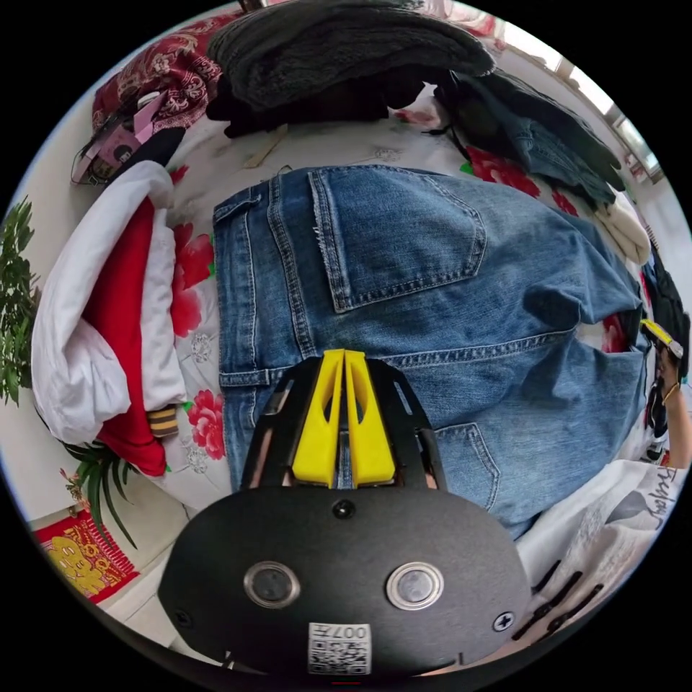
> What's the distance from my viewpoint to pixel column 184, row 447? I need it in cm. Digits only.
19.3
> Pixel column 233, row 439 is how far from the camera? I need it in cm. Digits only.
18.8
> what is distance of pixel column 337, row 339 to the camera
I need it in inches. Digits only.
6.8
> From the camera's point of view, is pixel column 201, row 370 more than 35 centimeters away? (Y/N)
N
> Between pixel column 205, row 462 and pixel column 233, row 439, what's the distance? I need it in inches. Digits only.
2.5
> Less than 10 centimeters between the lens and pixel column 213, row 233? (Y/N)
N
